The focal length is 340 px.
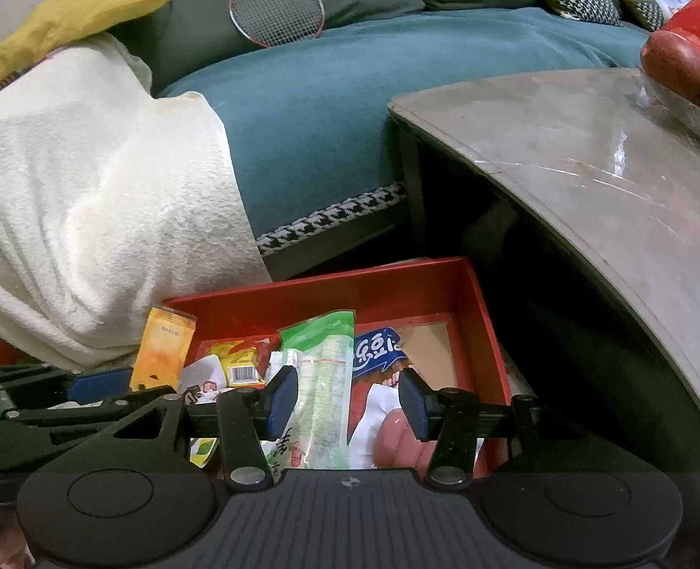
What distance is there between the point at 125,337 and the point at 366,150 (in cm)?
31.4

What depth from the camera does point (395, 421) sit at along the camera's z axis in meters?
0.224

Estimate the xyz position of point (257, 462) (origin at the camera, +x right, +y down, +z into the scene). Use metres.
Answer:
(-0.019, 0.036, 0.060)

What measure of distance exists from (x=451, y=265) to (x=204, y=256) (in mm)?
214

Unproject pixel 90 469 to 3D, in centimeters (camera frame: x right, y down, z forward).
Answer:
(-5.1, 3.6, 4.4)

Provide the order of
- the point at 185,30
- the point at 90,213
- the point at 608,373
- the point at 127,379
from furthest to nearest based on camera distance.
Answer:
1. the point at 185,30
2. the point at 90,213
3. the point at 127,379
4. the point at 608,373

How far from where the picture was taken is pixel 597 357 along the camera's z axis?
0.539ft

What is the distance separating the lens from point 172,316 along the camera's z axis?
202 mm

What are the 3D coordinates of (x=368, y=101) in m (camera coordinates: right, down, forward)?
(0.017, -0.168, 0.279)

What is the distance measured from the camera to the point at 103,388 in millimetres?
172

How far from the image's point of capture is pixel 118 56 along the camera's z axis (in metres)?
0.408

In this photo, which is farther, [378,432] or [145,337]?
[378,432]

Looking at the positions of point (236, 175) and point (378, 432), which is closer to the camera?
point (378, 432)

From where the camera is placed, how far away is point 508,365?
263 millimetres

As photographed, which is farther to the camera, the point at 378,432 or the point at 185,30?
the point at 185,30

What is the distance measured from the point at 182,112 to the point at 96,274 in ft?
0.874

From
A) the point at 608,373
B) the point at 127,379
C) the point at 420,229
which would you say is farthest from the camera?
the point at 420,229

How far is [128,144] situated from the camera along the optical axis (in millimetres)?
365

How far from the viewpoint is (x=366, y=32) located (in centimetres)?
50.6

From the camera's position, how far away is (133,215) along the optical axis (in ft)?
0.836

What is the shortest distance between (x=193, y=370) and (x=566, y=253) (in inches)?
11.40

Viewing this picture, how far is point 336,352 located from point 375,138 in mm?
191

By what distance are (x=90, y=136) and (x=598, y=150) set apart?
0.530m
